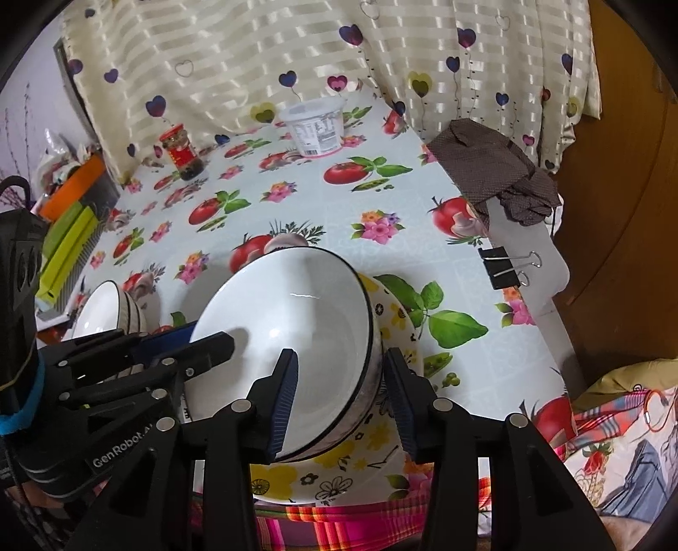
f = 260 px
the binder clip distance to camera = 22 centimeters
